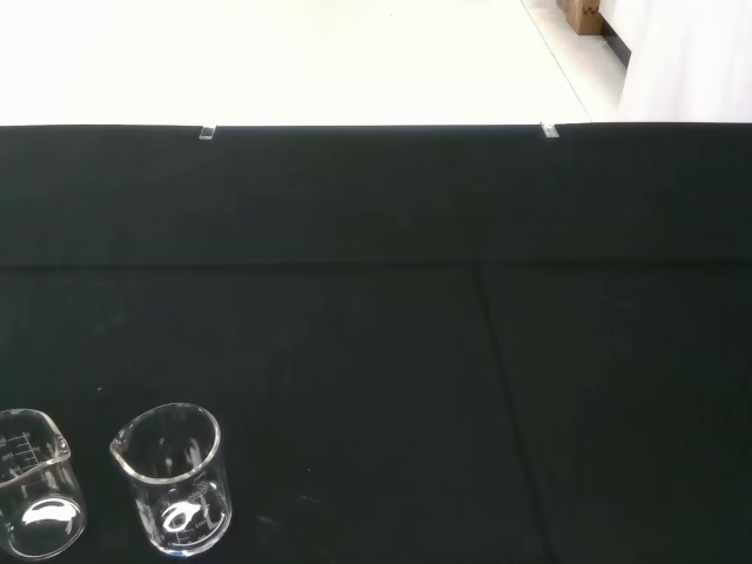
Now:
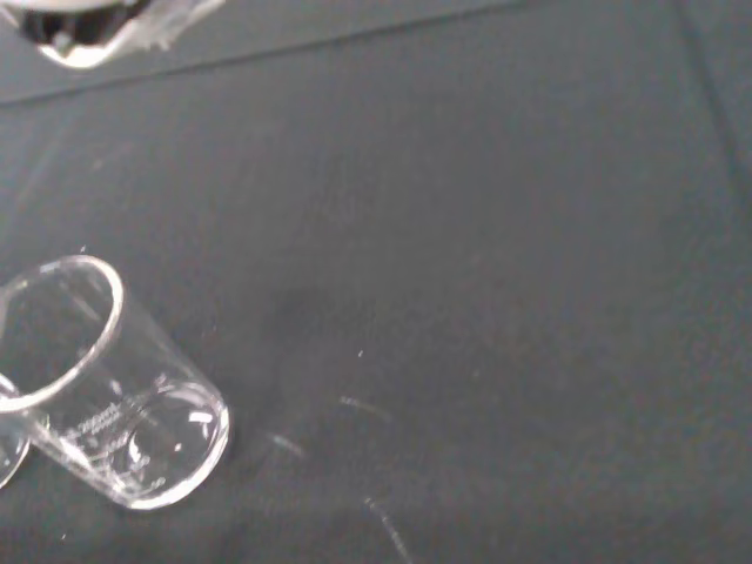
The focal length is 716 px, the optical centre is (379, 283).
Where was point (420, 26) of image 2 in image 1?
[329, 266]
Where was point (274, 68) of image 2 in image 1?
[230, 277]
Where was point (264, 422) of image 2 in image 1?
[253, 508]
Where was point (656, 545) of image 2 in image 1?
out of view
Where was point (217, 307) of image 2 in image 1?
hidden
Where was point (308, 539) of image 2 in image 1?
out of view
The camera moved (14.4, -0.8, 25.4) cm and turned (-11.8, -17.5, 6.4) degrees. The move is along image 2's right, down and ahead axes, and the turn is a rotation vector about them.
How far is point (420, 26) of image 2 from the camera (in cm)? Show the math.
Match in image 1: (329, 266)
Lens distortion: small
With the camera's turn undone = (329, 266) rotated by (11.8, 17.5, -6.4) degrees = (543, 106)
Disparity in x = 543 − 420 = 123 px
Pixels from centre = 543 − 379 = 164 px
Depth = (focal length × move right − pixels from centre × move ahead) / disparity = (716 × 14.4 − 164 × 25.4) / 123 = (10310.4 − 4165.6) / 123 = 6144.8 / 123 = 50.0 cm
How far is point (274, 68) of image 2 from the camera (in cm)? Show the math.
Match in image 1: (230, 277)
Lens distortion: small
With the camera's turn undone = (230, 277) rotated by (11.8, 17.5, -6.4) degrees = (442, 132)
Disparity in x = 442 − 274 = 168 px
Pixels from centre = 442 − 379 = 63 px
Depth = (focal length × move right − pixels from centre × move ahead) / disparity = (716 × 14.4 − 63 × 25.4) / 168 = (10310.4 − 1600.2) / 168 = 8710.2 / 168 = 51.8 cm
